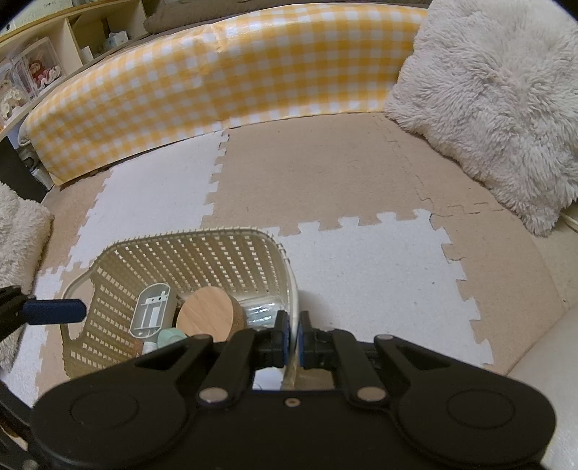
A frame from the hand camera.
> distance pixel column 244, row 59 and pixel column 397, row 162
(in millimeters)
297
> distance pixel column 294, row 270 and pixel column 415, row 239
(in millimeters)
140
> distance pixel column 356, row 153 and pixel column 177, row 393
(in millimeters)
397
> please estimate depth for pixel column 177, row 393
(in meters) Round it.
0.05
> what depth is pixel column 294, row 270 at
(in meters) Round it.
0.28
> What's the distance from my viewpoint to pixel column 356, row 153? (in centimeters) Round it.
38
